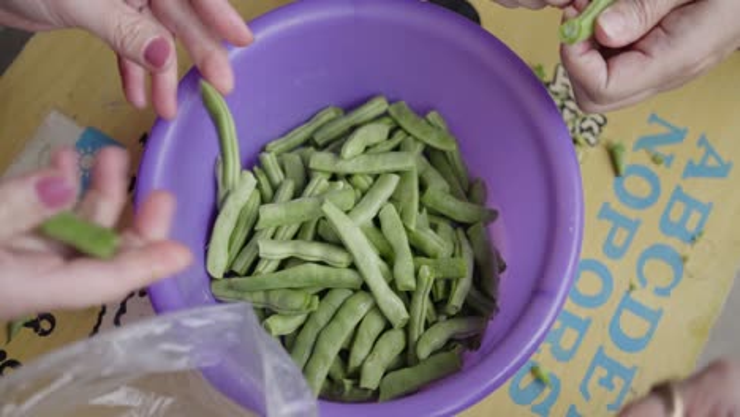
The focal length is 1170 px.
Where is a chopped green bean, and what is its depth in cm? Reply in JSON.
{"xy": [298, 278], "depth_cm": 71.1}
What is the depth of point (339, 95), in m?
0.786
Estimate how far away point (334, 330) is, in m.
0.707
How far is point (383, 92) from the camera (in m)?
0.784
